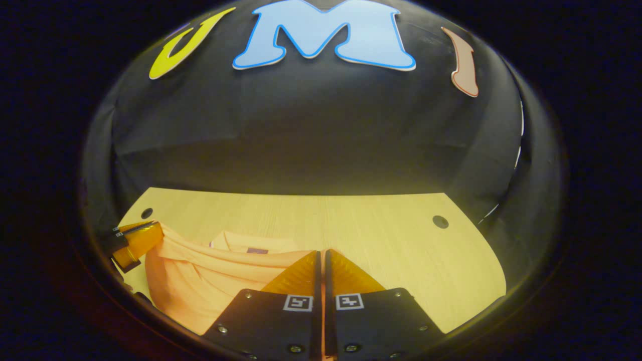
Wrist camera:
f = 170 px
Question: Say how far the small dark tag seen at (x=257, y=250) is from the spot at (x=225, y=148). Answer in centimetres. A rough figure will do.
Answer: I get 25 centimetres.

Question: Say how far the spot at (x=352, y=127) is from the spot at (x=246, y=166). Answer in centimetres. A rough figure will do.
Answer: I get 25 centimetres.

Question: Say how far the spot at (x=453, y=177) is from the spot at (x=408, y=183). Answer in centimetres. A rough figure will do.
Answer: I get 20 centimetres.

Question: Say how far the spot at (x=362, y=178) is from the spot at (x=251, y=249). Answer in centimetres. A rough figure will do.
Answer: I get 31 centimetres.

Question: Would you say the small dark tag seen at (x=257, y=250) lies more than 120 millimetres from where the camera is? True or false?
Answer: true

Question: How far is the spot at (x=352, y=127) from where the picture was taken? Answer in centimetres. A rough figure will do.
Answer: Approximately 29 centimetres.

